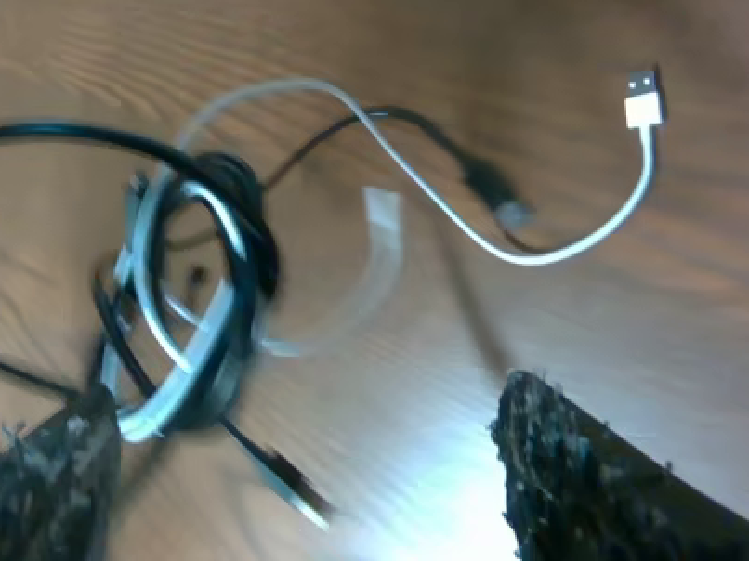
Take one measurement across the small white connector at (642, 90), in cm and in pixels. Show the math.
Actual span ≈ 2.6 cm
Edges: (641, 71), (646, 124)
Span in the image = √((646 − 641)² + (124 − 71)²) = 53 px
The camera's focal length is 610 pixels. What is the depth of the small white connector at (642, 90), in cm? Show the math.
Distance from the camera = focal length × actual span / span in the image = 610 × 2.6 / 53 = 29.9 cm
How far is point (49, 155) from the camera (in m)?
0.62
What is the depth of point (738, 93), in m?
0.25
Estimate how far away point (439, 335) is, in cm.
32.6
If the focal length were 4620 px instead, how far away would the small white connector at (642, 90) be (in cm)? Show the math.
Distance from the camera = focal length × actual span / span in the image = 4620 × 2.6 / 53 = 226.6 cm
